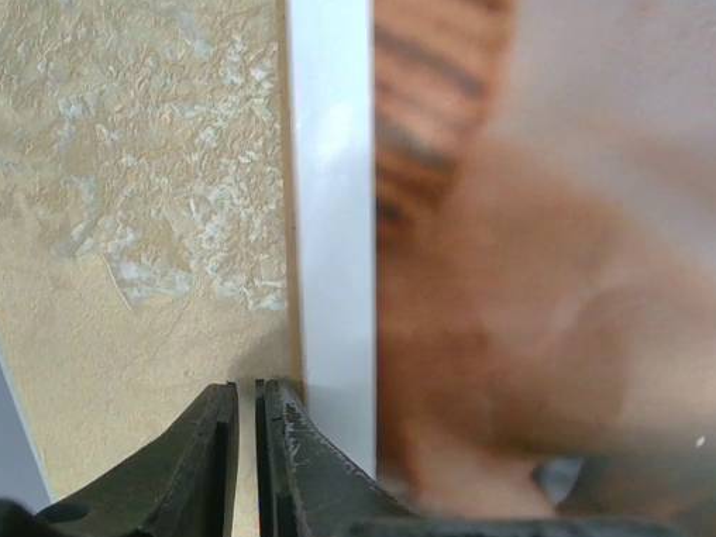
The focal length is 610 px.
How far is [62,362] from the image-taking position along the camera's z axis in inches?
6.44

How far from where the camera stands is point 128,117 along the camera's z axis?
140 millimetres

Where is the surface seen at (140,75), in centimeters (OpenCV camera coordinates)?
(-5.0, -4.5, 13.6)

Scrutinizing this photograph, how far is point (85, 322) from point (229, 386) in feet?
0.17

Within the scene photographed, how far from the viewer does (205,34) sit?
0.13 metres

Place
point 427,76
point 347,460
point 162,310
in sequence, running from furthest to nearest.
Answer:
1. point 162,310
2. point 427,76
3. point 347,460

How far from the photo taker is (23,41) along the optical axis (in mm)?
141

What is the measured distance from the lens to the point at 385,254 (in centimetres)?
13.2

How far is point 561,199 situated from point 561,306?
0.02m

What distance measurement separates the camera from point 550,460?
0.14 meters

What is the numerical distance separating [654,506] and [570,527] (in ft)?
0.39

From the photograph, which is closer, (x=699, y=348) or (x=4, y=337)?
(x=699, y=348)

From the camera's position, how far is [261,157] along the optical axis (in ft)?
0.44

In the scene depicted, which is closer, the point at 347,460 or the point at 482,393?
the point at 347,460

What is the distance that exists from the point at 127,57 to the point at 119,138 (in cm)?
1.9

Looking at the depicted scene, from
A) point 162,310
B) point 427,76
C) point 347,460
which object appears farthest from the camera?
point 162,310

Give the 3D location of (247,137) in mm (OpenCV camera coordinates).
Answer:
(-25, -29, 134)

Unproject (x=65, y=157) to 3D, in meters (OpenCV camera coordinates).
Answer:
(-0.074, -0.028, 0.146)

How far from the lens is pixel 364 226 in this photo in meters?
0.13

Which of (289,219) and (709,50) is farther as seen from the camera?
(289,219)

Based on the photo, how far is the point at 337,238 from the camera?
13.3cm

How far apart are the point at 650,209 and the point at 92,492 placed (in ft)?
0.35

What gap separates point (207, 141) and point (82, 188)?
0.04 m
